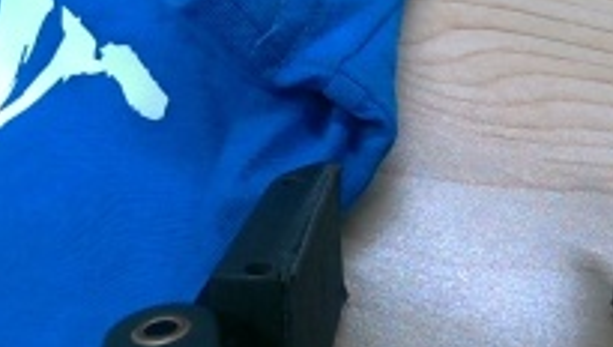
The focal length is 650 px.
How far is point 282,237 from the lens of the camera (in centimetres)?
7.6

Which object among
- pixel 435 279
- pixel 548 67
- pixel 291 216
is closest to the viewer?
pixel 291 216

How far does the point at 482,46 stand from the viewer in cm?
13.2

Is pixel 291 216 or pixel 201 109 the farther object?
pixel 201 109

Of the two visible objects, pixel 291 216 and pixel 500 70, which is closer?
pixel 291 216

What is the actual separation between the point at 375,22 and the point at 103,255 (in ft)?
0.204

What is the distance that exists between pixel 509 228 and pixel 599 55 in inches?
1.82

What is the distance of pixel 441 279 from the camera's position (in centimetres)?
10.7

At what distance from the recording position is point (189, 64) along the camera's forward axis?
133 mm

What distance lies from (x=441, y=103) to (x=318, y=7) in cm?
3.1

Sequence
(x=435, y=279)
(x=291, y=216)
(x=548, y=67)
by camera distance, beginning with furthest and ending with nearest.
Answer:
(x=548, y=67) → (x=435, y=279) → (x=291, y=216)

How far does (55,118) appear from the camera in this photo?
0.133 m

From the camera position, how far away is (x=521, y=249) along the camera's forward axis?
0.108m

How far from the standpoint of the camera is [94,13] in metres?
0.141

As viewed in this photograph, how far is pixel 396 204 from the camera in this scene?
0.116 meters

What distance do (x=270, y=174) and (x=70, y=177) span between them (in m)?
0.046

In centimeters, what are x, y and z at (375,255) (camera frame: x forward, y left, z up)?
(11.1, -1.2, -1.4)

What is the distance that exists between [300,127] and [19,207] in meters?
0.056

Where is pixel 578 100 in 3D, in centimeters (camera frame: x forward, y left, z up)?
(12.2, -5.4, 1.5)

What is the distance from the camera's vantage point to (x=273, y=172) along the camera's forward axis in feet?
0.332

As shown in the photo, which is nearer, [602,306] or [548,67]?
[602,306]

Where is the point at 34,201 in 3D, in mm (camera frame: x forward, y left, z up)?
(127, 47, -5)
